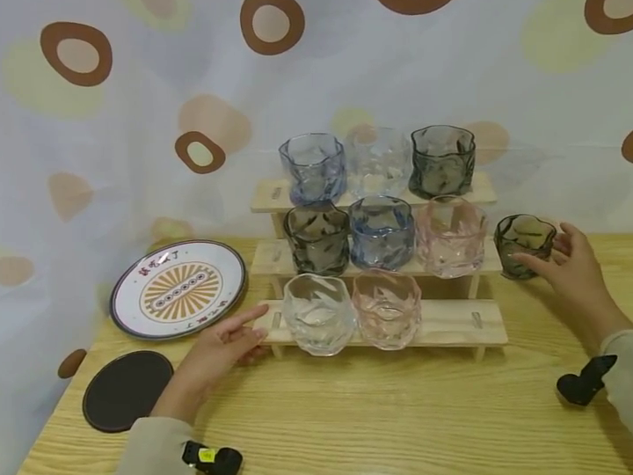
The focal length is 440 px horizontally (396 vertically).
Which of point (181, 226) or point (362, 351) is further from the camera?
point (181, 226)

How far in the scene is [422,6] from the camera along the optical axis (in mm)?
426

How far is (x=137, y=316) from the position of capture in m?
0.64

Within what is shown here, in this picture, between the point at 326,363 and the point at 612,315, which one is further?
the point at 326,363

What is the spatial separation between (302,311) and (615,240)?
0.47 m

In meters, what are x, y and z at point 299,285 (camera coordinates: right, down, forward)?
(-0.021, 0.065, 0.542)

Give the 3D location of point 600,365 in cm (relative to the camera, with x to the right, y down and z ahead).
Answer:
(28.1, 14.0, 43.3)

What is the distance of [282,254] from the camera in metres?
0.56

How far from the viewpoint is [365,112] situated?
0.52m

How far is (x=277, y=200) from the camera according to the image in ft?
1.81

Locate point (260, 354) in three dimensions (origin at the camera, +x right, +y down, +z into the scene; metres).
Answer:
(-0.069, 0.162, 0.560)

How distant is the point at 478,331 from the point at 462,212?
15.2cm

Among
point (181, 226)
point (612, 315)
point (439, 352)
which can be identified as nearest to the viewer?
point (612, 315)

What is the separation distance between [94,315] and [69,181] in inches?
8.47

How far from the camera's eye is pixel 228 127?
22.13 inches

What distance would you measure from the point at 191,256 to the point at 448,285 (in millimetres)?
411

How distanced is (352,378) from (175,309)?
28.0cm

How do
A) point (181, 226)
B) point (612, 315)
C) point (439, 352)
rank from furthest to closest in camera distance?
point (181, 226)
point (439, 352)
point (612, 315)

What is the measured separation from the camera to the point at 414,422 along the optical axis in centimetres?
48.2

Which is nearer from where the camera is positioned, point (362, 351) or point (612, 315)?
point (612, 315)

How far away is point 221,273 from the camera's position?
67.7 centimetres

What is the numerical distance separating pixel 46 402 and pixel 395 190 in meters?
0.52

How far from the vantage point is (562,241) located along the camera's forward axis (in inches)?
23.36
